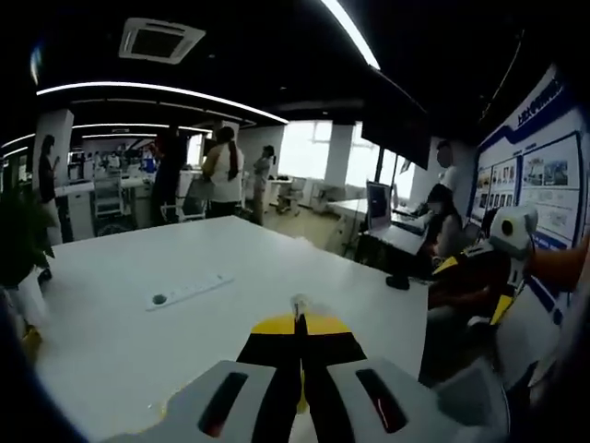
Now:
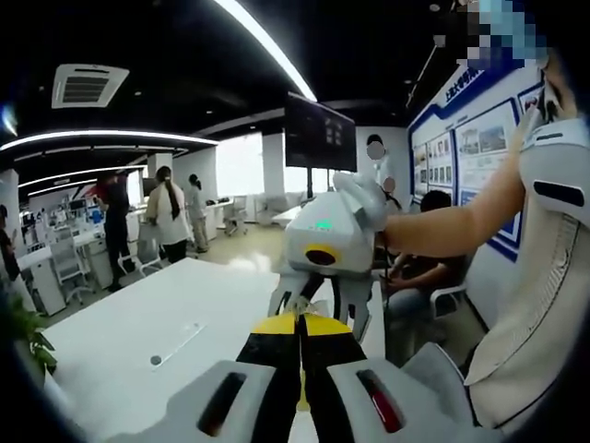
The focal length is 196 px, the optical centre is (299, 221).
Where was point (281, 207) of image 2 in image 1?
[338, 197]
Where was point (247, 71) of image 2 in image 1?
[326, 55]
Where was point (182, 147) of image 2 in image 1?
[250, 119]
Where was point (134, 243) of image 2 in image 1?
[182, 198]
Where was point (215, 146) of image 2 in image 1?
[284, 125]
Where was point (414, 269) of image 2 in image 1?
[460, 286]
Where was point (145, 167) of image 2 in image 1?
[209, 132]
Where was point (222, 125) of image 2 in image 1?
[294, 104]
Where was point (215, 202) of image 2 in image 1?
[274, 178]
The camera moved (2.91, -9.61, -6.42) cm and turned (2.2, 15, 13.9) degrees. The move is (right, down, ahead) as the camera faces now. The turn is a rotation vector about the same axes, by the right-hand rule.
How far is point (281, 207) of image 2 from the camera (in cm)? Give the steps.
Same point in image 1: (338, 197)
Lens distortion: small
Without the rotation = (338, 197) rotated by (-2.2, -15, -13.9) degrees = (281, 203)
Shift in y = 203 - 207 = -4 px, too small to triangulate
Estimated depth ≈ 482.4 cm
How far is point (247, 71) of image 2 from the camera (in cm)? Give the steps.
Same point in image 1: (326, 55)
Lens distortion: too large to triangulate
Estimated depth ≈ 218.8 cm
